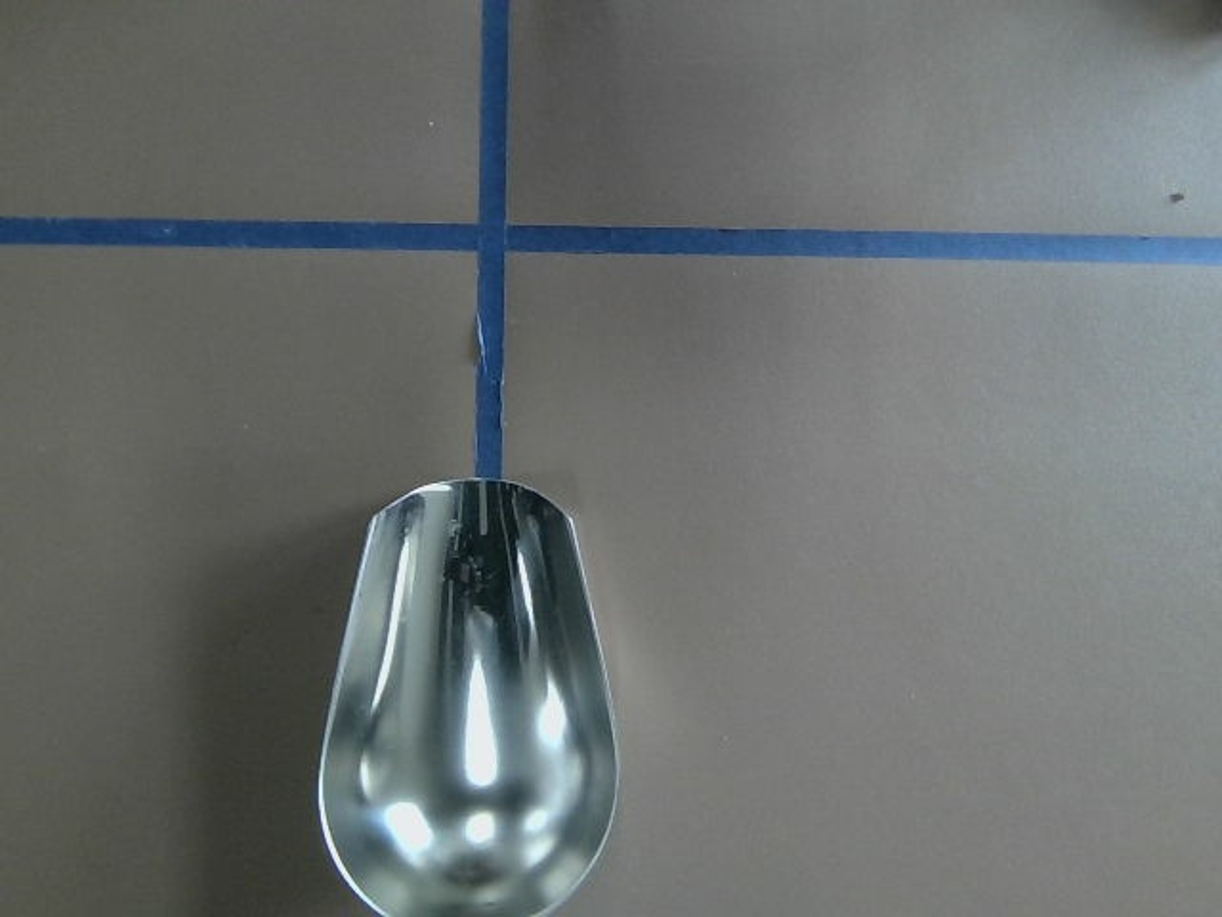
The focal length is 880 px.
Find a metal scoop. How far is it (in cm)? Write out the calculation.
Location: (468, 774)
Endpoints: (333, 698), (608, 698)
Apparent size = 608 - 333 = 275 px
Real size ~ 9.3 cm
Distance = focal length * real size / apparent size = 880 * 9.3 / 275 = 29.8 cm
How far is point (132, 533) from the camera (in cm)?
32.4
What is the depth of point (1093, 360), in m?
0.34
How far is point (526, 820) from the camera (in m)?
0.30
